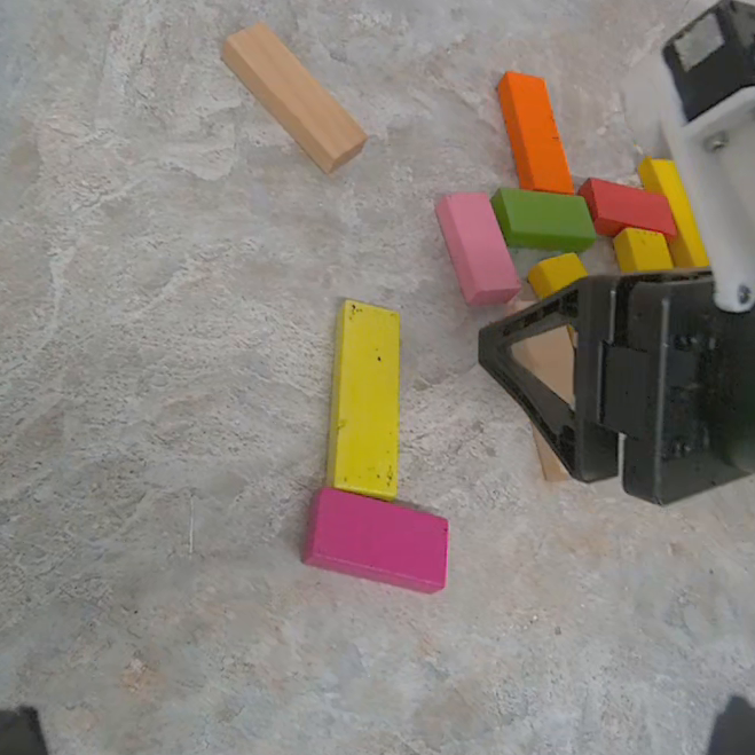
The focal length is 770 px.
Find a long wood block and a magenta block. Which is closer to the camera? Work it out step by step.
Long wood block: pixel (257, 53), depth ≈ 40.6 cm
Magenta block: pixel (379, 540), depth ≈ 31.2 cm
Comparison: 31.2 < 40.6
Closer: magenta block
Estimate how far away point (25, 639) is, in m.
0.264
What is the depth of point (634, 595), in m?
0.355
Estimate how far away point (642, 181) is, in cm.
49.5
